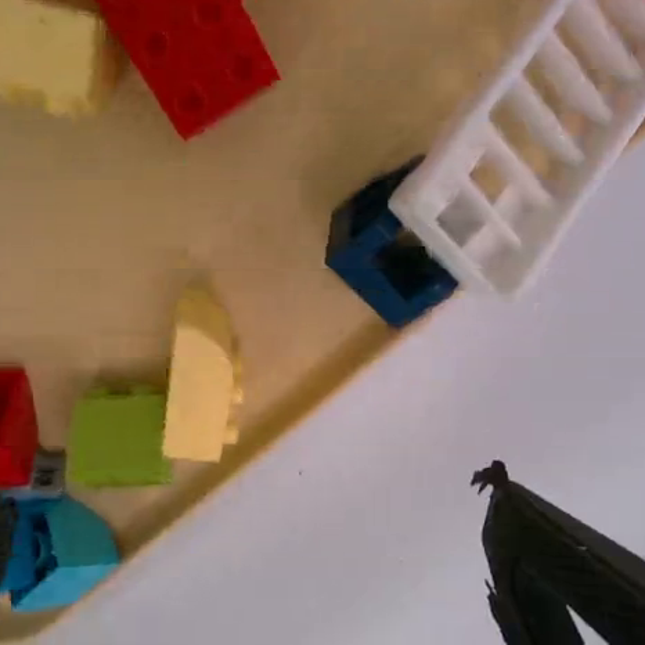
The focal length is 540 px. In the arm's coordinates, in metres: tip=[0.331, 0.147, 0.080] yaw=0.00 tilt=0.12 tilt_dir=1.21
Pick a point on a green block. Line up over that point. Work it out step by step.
Green block: at (114, 450)
Where the gripper would land: (235, 340)
Error right in the picture ≈ -0.041 m
Error up in the picture ≈ -0.039 m
Picture right, in the arm's axes = (cos(yaw), sin(yaw)) = (cos(0.00), sin(0.00)) = (1.000, 0.000)
Picture up, in the arm's axes = (-sin(yaw), cos(yaw)) = (0.000, 1.000)
Move = error right * picture right + error up * picture up = -0.041 * (1.000, 0.000) + (-0.039) * (0.000, 1.000) = (-0.041, -0.039) m
Target = tip + move = (0.331, 0.147) + (-0.041, -0.039) = (0.290, 0.108) m
Distance to move = sqrt((-0.041)^2 + (-0.039)^2) = 0.057 m
Lined up before the move (within 0.02 m)? 0.057 >= 0.02, so no
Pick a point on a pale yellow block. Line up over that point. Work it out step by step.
Pale yellow block: at (202, 385)
Where the gripper would land: (235, 340)
Error right in the picture ≈ -0.010 m
Error up in the picture ≈ -0.012 m
Picture right, in the arm's axes = (cos(yaw), sin(yaw)) = (cos(0.00), sin(0.00)) = (1.000, 0.000)
Picture up, in the arm's axes = (-sin(yaw), cos(yaw)) = (0.000, 1.000)
Move = error right * picture right + error up * picture up = -0.010 * (1.000, 0.000) + (-0.012) * (0.000, 1.000) = (-0.010, -0.012) m
Target = tip + move = (0.331, 0.147) + (-0.010, -0.012) = (0.321, 0.135) m
Distance to move = sqrt((-0.010)^2 + (-0.012)^2) = 0.016 m
Lined up before the move (within 0.02 m)? 0.016 < 0.02, so yes
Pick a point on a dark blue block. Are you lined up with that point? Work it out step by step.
Dark blue block: at (381, 260)
Where the gripper would land: (235, 340)
Error right in the picture ≈ 0.043 m
Error up in the picture ≈ 0.026 m
Picture right, in the arm's axes = (cos(yaw), sin(yaw)) = (cos(0.00), sin(0.00)) = (1.000, 0.000)
Picture up, in the arm's axes = (-sin(yaw), cos(yaw)) = (0.000, 1.000)
Move = error right * picture right + error up * picture up = 0.043 * (1.000, 0.000) + 0.026 * (0.000, 1.000) = (0.043, 0.026) m
Target = tip + move = (0.331, 0.147) + (0.043, 0.026) = (0.374, 0.173) m
Distance to move = sqrt(0.043^2 + 0.026^2) = 0.050 m
Lined up (within 0.02 m)? 0.050 >= 0.02, so no
